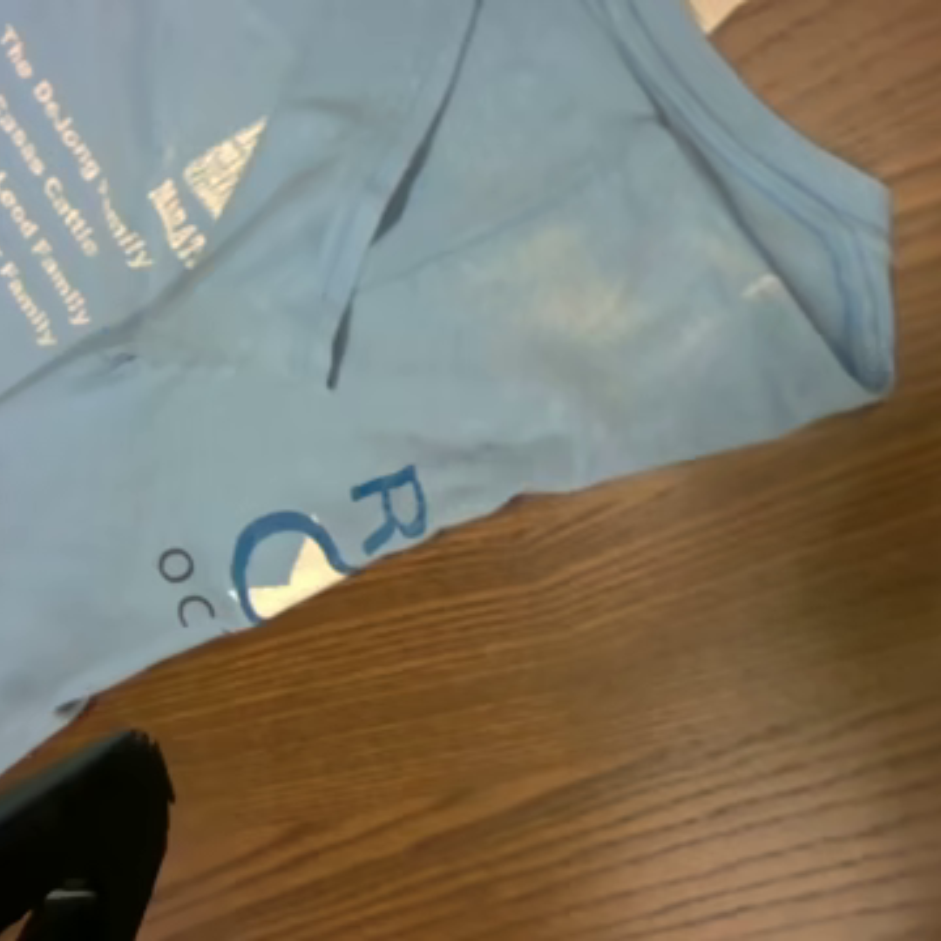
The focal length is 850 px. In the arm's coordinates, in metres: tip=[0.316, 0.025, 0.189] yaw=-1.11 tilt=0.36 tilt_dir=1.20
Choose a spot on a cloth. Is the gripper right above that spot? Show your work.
Cloth: pixel (479, 273)
Going straight down, the gripper lands at: (712, 477)
Offset right in the picture ≈ -0.082 m
Offset up in the picture ≈ 0.067 m
Picture right, in the arm's axes = (cos(yaw), sin(yaw)) = (cos(-1.11), sin(-1.11)) = (0.445, -0.896)
Picture up, in the arm's axes = (-sin(yaw), cos(yaw)) = (0.896, 0.445)
Move = offset right × picture right + offset up × picture up = -0.082 × (0.445, -0.896) + 0.067 × (0.896, 0.445) = (0.024, 0.103) m
Target = tip + move = (0.316, 0.025) + (0.024, 0.103) = (0.340, 0.128) m
Length of the move = √(0.024² + 0.103²) = 0.106 m
Lined up (within 0.02 m)? 0.106 ≥ 0.02, so no
